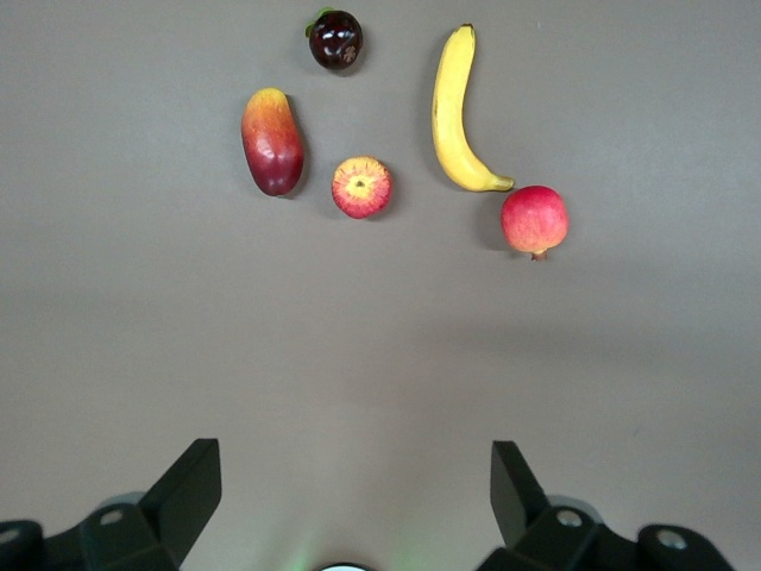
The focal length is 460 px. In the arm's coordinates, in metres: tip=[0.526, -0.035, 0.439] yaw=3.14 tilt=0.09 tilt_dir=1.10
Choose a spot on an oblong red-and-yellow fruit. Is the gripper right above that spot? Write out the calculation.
Oblong red-and-yellow fruit: at (274, 148)
Where the gripper would land: (390, 280)
Offset right in the picture ≈ -0.127 m
Offset up in the picture ≈ 0.163 m
Picture right, in the arm's axes = (cos(yaw), sin(yaw)) = (cos(3.14), sin(3.14)) = (-1.000, 0.002)
Picture up, in the arm's axes = (-sin(yaw), cos(yaw)) = (-0.002, -1.000)
Move = offset right * picture right + offset up * picture up = -0.127 * (-1.000, 0.002) + 0.163 * (-0.002, -1.000) = (0.127, -0.163) m
Target = tip + move = (0.526, -0.035) + (0.127, -0.163) = (0.653, -0.198) m
Length of the move = sqrt(0.127^2 + (-0.163)^2) = 0.207 m
Lined up (within 0.02 m)? 0.207 >= 0.02, so no
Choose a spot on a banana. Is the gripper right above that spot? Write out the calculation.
Banana: at (469, 173)
Where the gripper would land: (390, 280)
Offset right in the picture ≈ 0.096 m
Offset up in the picture ≈ 0.131 m
Picture right, in the arm's axes = (cos(yaw), sin(yaw)) = (cos(3.14), sin(3.14)) = (-1.000, 0.002)
Picture up, in the arm's axes = (-sin(yaw), cos(yaw)) = (-0.002, -1.000)
Move = offset right * picture right + offset up * picture up = 0.096 * (-1.000, 0.002) + 0.131 * (-0.002, -1.000) = (-0.096, -0.131) m
Target = tip + move = (0.526, -0.035) + (-0.096, -0.131) = (0.430, -0.166) m
Length of the move = sqrt((-0.096)^2 + (-0.131)^2) = 0.162 m
Lined up (within 0.02 m)? 0.162 >= 0.02, so no
